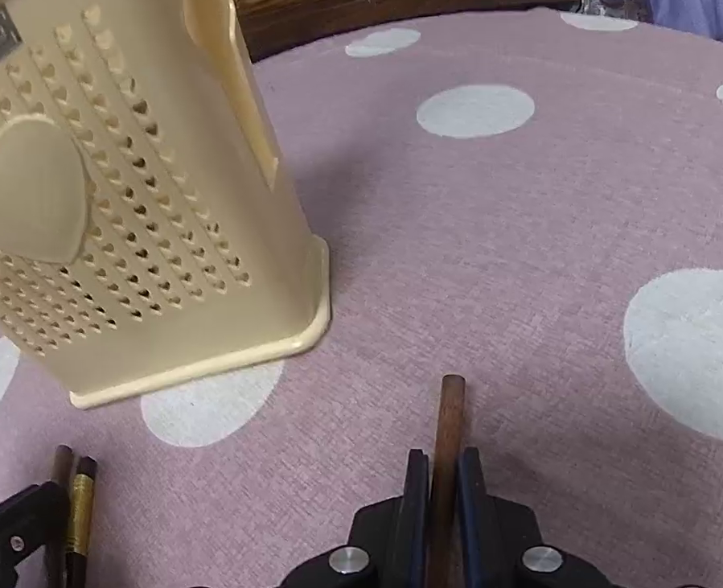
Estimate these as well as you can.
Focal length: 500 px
<question>ok so point [269, 168] and point [394, 273], which one is further away from the camera in this shot
(A) point [269, 168]
(B) point [394, 273]</question>
<answer>B</answer>
<question>Please tell me the depth of point [194, 294] as seen from the camera.
(A) 3.5 inches
(B) 6.3 inches</question>
<answer>B</answer>
<question>Which has the larger distance to the camera, point [152, 549] or point [301, 235]?
(A) point [301, 235]
(B) point [152, 549]</question>
<answer>A</answer>
<question>If I'm looking through this camera, how far away is point [244, 393]?
(A) 6.9 inches
(B) 3.3 inches</question>
<answer>A</answer>
<question>What's the camera depth reading for point [473, 133]?
(A) 19.7 inches
(B) 9.9 inches
(C) 39.1 inches
(D) 77.8 inches</question>
<answer>B</answer>
